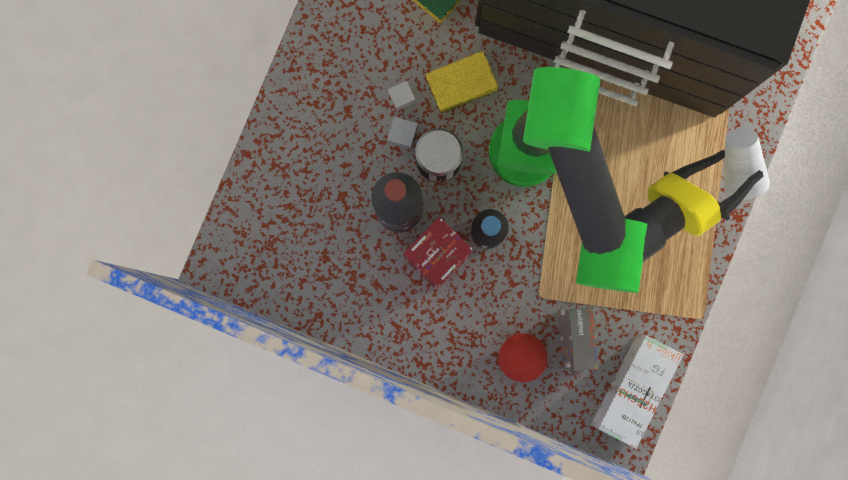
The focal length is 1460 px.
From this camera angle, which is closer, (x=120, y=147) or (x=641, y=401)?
(x=641, y=401)

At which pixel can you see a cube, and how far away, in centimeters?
(402, 133), 231.9 centimeters

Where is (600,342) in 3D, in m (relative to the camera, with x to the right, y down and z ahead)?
(0.283, 0.164, 2.335)

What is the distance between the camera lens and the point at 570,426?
2327mm

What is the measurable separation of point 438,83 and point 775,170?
1.16 metres

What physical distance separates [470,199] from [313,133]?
0.28 metres

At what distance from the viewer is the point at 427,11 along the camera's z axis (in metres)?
2.36

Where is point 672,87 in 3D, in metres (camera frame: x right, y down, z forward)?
(0.384, -0.236, 2.254)

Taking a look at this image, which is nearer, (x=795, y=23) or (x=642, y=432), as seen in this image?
(x=795, y=23)

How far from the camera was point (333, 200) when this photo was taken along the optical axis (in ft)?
7.71

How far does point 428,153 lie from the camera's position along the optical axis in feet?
7.37

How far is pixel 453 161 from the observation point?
2244mm

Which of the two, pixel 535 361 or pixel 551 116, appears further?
pixel 535 361

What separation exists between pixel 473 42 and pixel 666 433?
1.18 metres

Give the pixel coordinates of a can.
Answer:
[438, 155]

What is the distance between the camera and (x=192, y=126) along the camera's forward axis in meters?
3.21

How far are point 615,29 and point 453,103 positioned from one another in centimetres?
38.4

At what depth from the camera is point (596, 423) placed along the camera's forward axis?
227.1cm

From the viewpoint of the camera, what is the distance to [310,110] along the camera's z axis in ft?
7.75
